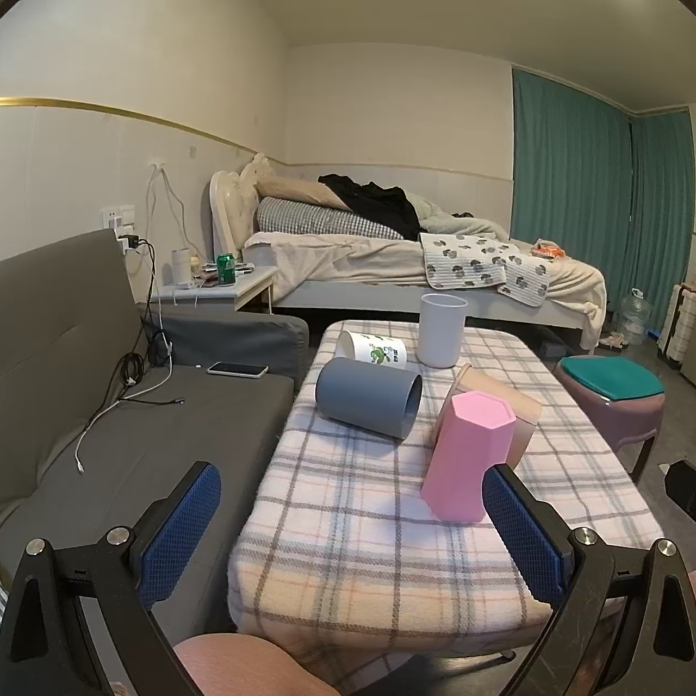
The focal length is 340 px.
What size is the blue-grey cup at (379, 398) along its longest edge? Answer: 118 millimeters
I'm curious how wide the blue-grey cup at (379, 398) is. Answer: 66 millimeters
Is it the pink angular cup at (476, 435) or the teal cushion that's closer to the camera? Answer: The pink angular cup
